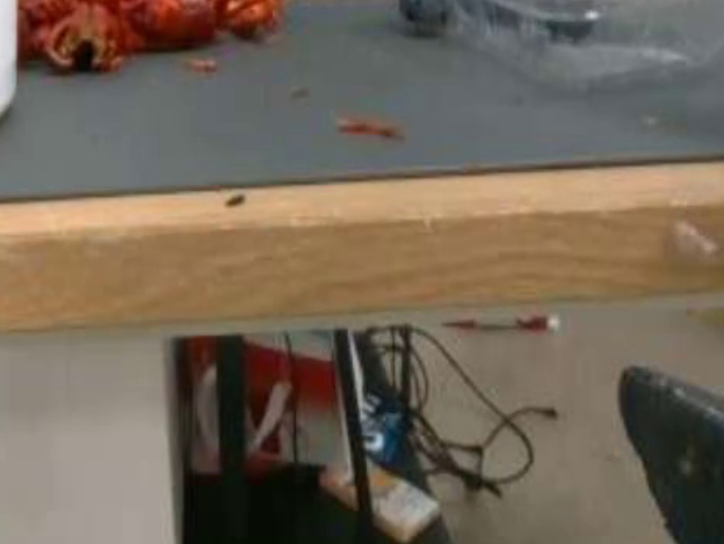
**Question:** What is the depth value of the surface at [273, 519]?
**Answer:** Approx. 4 ft.

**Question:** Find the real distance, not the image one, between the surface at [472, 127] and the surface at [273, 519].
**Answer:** Approx. 3 ft.

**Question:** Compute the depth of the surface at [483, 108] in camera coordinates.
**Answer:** Approx. 1 ft.

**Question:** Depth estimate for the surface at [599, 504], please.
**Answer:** Approx. 5 ft.

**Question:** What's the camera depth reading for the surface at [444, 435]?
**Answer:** Approx. 5 ft.

